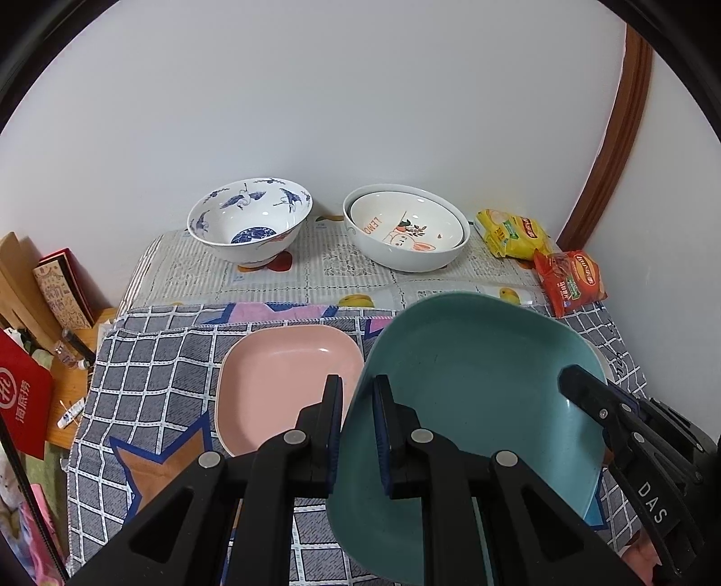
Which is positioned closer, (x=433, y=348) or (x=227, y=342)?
(x=433, y=348)

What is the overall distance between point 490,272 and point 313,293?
11.64 inches

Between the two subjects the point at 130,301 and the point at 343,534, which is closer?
the point at 343,534

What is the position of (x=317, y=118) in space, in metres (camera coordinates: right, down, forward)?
(-0.060, -0.302, 0.349)

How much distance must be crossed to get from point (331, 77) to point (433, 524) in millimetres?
474

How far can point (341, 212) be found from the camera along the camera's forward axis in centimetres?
48.3

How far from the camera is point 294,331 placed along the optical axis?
28.1 cm

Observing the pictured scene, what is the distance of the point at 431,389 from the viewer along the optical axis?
5.29 inches

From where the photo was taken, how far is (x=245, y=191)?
1.300 ft

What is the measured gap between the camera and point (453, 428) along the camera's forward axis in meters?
0.129

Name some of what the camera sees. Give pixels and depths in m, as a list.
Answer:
- teal plate (473,406): 0.133 m
- pink plate (280,379): 0.274 m

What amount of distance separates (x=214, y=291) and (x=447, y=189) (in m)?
0.447

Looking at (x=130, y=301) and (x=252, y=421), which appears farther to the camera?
(x=130, y=301)

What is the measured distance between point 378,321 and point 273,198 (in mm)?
266

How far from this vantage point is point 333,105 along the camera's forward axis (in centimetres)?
33.7

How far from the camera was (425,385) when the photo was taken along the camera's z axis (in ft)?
0.441

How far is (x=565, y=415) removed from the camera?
0.396 ft

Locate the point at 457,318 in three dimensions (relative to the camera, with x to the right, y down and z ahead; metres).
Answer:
(0.053, 0.003, 0.137)
